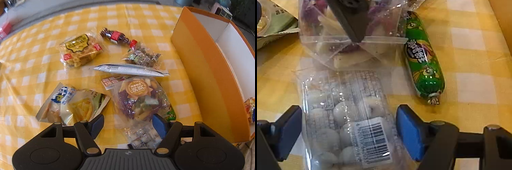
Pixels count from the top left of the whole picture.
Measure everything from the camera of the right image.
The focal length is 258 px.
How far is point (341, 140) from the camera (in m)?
0.120
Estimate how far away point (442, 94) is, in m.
0.173
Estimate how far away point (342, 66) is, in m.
0.169
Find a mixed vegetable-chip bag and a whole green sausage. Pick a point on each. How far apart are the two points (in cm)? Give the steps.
Mixed vegetable-chip bag: pixel (385, 20), depth ≈ 15.3 cm
Whole green sausage: pixel (422, 56), depth ≈ 17.2 cm
Offset in the image plane ≈ 3.6 cm
Depth offset = 17.2 - 15.3 = 1.9 cm
Total distance = sqrt(offset in the image plane^2 + depth offset^2) = sqrt(3.6^2 + 1.9^2) = 4.1 cm
